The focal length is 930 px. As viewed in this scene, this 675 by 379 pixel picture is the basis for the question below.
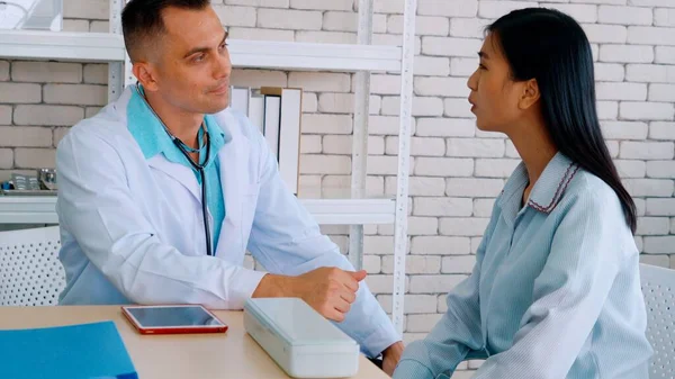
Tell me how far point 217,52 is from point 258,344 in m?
1.07

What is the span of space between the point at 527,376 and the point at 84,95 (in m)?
1.98

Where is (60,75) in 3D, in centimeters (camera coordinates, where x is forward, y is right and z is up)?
(300, -90, 37)

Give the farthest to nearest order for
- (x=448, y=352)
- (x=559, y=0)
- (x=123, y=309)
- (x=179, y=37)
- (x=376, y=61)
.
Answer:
(x=559, y=0), (x=376, y=61), (x=179, y=37), (x=448, y=352), (x=123, y=309)

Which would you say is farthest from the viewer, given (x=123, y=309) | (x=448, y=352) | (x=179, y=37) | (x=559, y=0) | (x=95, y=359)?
(x=559, y=0)

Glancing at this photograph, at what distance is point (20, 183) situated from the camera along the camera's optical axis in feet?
9.37

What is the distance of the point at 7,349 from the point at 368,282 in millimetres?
2194

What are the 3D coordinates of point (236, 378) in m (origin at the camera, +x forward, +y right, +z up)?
(1.17, -0.13, -0.24)

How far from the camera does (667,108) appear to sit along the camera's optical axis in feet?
11.6

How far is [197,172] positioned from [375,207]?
0.92m

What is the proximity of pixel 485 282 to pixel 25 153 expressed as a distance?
1.77 m

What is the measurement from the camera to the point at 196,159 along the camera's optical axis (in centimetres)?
214

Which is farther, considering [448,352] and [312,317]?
[448,352]

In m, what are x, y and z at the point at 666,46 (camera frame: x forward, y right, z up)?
(3.51, 1.24, 0.54)

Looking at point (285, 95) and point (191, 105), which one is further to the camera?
point (285, 95)

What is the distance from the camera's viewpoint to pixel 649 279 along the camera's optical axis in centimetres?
182

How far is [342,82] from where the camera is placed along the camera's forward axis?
3.24 metres

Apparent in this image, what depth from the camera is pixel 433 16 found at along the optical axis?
3305mm

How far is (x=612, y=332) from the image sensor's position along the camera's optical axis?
1594 mm

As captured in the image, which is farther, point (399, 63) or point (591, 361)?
point (399, 63)

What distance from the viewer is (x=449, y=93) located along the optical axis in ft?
11.0

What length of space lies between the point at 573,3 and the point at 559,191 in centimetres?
195

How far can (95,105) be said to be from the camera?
304 centimetres
